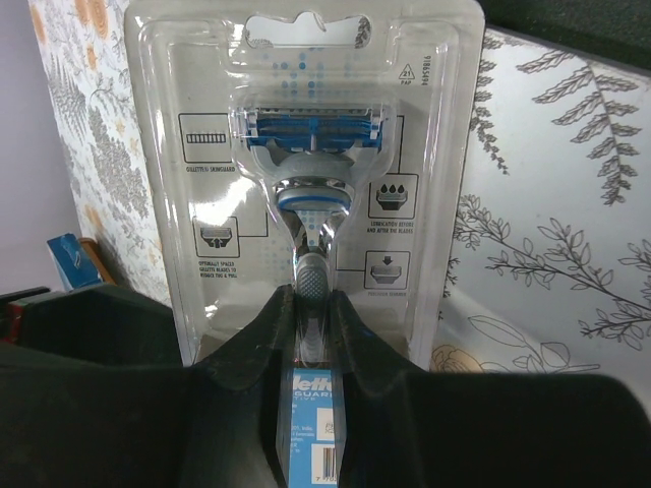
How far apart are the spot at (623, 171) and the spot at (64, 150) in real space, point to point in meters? 0.643 m
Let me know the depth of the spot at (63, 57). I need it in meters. 0.420 m
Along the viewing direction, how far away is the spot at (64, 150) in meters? 0.558 m
